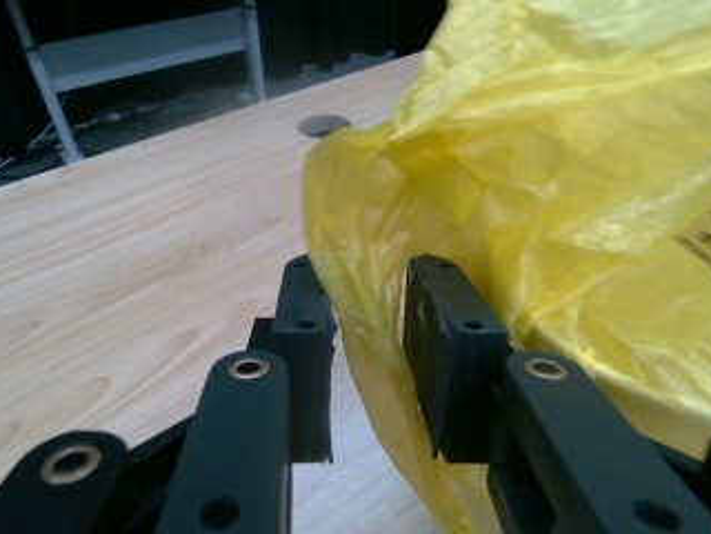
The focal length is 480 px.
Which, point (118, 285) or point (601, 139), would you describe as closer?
point (601, 139)

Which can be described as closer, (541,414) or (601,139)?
(541,414)

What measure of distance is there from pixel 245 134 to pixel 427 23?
43.55 inches

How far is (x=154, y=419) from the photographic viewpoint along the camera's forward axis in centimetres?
21.8

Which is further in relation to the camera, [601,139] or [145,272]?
[145,272]

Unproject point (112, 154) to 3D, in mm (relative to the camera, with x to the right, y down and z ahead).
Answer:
(-210, -97, 400)

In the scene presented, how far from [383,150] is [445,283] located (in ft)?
0.160

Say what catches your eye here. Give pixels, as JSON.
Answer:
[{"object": "film", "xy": [572, 167]}]

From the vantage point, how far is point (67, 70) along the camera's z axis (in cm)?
147.3

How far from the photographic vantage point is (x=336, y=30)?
2197mm

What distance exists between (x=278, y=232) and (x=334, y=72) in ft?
7.015

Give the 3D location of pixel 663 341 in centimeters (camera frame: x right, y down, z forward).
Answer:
(7.3, 1.8, 12.1)

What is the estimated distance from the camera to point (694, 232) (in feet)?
0.455

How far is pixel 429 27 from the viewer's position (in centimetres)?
135.5

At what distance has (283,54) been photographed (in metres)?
2.111

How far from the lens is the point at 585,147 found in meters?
0.133

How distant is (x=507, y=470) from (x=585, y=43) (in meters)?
0.126

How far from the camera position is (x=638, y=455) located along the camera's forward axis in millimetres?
57
